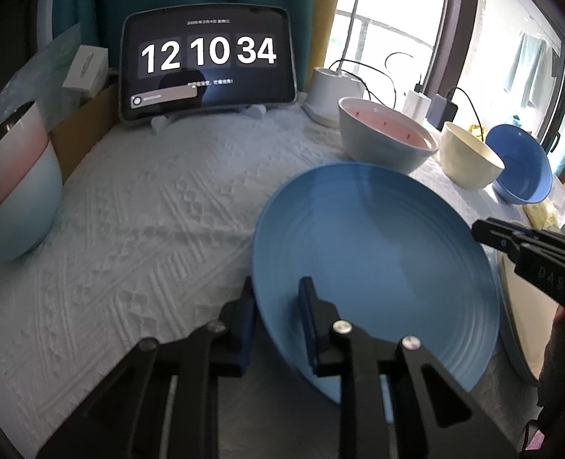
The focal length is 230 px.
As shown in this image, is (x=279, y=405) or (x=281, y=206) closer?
(x=279, y=405)

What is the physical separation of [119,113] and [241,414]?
0.33 meters

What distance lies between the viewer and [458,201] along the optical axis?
0.23 meters

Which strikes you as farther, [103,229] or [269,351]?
[103,229]

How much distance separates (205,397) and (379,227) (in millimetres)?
167

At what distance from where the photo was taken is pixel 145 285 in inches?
4.71

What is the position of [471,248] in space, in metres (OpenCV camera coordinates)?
(0.169, 0.017, 0.150)

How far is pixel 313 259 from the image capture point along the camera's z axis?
14.4cm

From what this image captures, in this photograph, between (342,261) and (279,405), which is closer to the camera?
(279,405)

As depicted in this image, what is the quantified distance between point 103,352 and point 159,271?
0.07 m

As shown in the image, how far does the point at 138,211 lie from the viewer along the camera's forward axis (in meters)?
0.15

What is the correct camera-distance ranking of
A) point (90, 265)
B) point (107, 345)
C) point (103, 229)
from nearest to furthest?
point (107, 345)
point (90, 265)
point (103, 229)

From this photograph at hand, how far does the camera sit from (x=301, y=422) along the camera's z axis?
0.278 feet

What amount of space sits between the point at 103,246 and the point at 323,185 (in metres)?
0.18

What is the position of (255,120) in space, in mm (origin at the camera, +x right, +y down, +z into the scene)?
(-35, -145, 276)

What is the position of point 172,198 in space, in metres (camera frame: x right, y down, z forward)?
(-0.090, -0.026, 0.169)

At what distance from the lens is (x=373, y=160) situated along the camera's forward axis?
202mm

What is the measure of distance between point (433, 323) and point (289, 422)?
11.3 centimetres

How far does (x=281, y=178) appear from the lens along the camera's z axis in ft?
0.66

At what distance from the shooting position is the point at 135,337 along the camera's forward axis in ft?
0.32

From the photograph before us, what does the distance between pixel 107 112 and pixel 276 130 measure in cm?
23.8

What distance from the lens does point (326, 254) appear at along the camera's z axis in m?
0.15

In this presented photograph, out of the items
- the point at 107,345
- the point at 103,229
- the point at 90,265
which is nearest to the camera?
the point at 107,345
